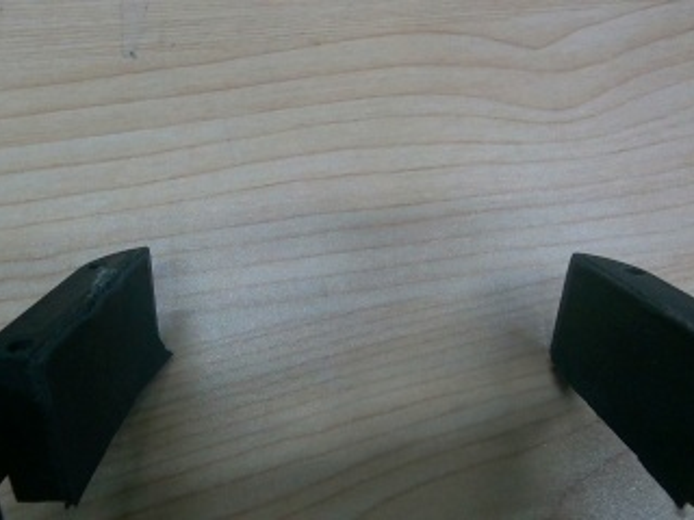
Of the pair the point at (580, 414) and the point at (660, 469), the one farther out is the point at (580, 414).
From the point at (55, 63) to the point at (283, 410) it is 11.6 cm.
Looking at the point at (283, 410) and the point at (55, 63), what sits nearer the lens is the point at (283, 410).
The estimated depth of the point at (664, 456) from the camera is 6.7 cm.
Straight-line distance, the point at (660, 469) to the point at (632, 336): 1.8 cm.
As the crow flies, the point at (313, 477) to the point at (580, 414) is 5.4 cm.
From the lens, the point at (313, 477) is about 8.7 cm away.
